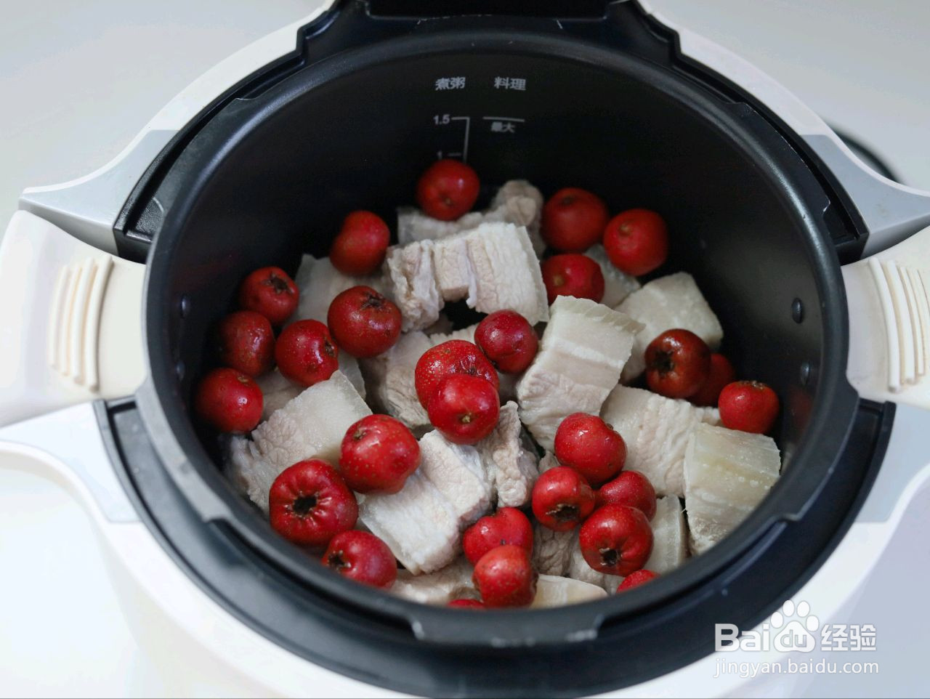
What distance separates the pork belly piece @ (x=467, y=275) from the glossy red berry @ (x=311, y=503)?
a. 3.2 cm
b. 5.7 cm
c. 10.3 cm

c

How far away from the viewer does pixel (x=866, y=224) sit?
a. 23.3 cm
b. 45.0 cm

b

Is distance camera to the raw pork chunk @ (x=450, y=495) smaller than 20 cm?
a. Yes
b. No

b

